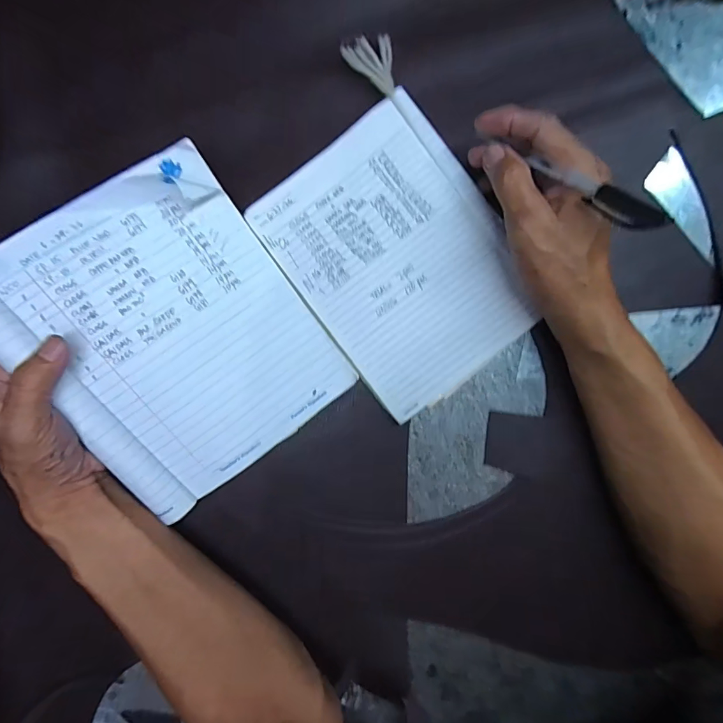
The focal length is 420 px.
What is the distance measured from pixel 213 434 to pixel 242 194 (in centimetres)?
18.0

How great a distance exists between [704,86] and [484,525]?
0.375 metres

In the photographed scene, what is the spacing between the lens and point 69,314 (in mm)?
272

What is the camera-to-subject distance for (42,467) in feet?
0.856

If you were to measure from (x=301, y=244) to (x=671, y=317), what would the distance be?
28.3 cm

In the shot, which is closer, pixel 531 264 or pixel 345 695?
pixel 531 264

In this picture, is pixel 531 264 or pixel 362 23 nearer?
pixel 531 264

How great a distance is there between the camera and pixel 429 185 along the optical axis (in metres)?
0.313

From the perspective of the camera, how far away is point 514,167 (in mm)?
259

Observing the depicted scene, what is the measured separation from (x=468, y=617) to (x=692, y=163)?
1.301ft

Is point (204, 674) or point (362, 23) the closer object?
point (204, 674)

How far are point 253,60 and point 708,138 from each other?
1.161 feet

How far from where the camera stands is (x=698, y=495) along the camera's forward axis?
0.263 meters

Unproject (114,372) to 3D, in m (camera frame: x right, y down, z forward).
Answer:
(-0.168, 0.008, 0.288)

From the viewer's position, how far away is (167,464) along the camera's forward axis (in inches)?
12.26

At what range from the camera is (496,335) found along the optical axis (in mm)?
321

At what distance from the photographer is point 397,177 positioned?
315mm

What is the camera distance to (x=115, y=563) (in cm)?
28.5

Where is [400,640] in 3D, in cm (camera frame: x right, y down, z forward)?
(3.1, 22.3, 33.9)

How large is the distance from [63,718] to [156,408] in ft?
0.922

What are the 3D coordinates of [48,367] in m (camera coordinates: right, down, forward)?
(-0.183, 0.004, 0.248)
